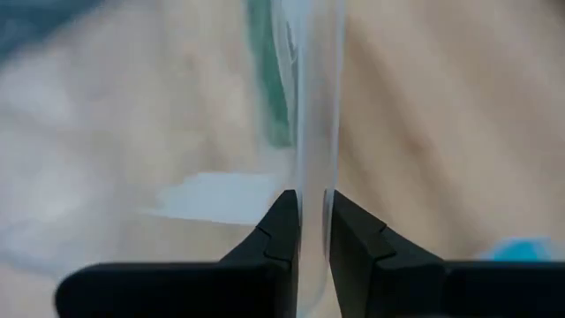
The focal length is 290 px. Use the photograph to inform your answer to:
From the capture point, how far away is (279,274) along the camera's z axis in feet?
0.140

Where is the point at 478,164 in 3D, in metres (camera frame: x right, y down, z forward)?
(0.140, 0.005, 0.202)

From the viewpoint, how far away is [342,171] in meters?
0.232

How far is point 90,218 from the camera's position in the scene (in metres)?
0.303

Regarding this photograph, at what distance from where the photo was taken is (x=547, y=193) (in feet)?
0.607

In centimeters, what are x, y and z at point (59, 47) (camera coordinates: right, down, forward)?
(-32.4, -16.2, 41.7)

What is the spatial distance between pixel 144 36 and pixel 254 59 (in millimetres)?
167

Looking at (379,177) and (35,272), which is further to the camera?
(35,272)

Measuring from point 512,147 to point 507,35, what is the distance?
3.59 inches

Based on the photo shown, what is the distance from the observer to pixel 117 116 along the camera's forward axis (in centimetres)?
33.5

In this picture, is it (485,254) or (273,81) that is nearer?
(485,254)

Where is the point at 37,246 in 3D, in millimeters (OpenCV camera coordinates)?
(-269, 98, 315)

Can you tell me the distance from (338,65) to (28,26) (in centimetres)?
45.5

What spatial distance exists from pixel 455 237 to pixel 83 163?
375mm

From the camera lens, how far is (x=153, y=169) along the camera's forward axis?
0.297 metres

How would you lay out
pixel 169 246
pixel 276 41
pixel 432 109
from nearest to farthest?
pixel 432 109 → pixel 169 246 → pixel 276 41

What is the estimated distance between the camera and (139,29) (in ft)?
1.210

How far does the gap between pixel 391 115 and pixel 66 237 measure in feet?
1.144

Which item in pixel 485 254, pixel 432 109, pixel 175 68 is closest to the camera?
pixel 485 254

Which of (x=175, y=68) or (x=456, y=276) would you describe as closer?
(x=456, y=276)

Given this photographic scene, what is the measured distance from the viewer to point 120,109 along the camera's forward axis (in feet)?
1.104

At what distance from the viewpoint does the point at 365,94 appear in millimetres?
244

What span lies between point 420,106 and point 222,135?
176 mm
